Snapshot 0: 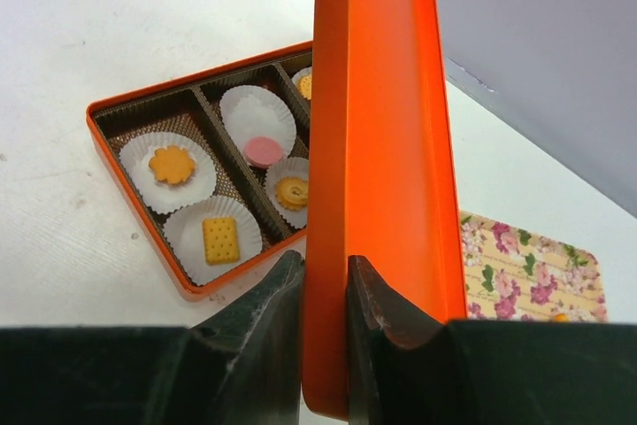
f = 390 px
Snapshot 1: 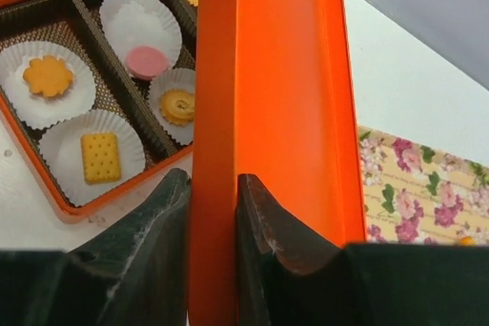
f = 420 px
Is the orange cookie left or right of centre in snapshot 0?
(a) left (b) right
a
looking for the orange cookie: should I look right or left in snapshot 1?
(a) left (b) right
a
